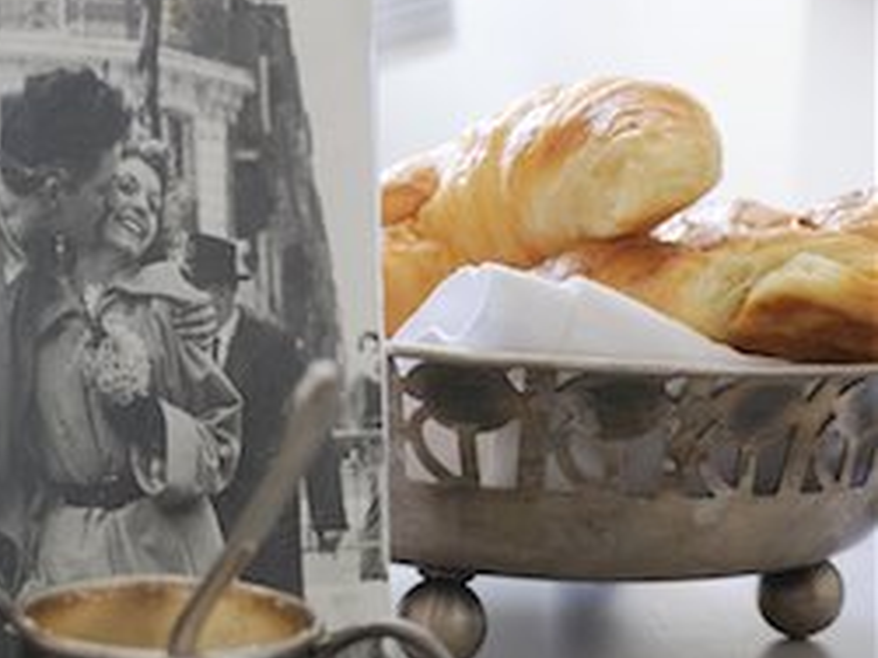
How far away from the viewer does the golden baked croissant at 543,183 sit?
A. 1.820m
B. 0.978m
B
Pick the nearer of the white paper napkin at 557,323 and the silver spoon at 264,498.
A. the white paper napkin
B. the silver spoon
B
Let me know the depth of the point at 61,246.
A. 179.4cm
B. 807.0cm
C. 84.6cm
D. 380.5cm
C
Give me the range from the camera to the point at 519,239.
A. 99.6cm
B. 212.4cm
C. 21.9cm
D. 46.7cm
A
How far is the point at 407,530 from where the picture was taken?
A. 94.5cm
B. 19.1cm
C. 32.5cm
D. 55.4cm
A
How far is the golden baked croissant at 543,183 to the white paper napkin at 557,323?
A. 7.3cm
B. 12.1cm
A
